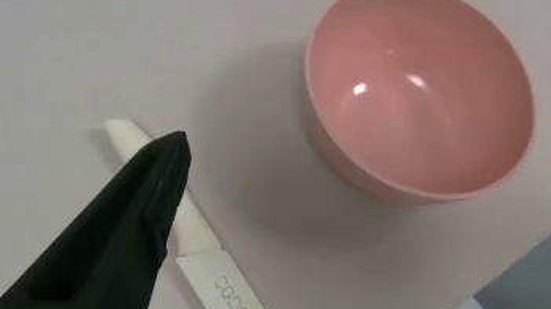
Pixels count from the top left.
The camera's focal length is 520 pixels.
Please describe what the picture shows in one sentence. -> The picture shows a pink bowl and a slender white object with lettering on a pale surface, with a black gripper finger extending in from the lower left.
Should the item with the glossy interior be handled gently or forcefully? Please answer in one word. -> Gently
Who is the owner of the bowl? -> The photo does not show who owns the bowl.
At what distance from the camera does the surface at (x=333, y=32) appear? -> ~34.6 cm
What's the straight distance from the bowl seen at (x=418, y=87) over to the surface at (x=526, y=206)? -> ~12.6 cm
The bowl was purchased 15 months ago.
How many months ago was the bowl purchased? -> The bowl was purchased 15 months ago.
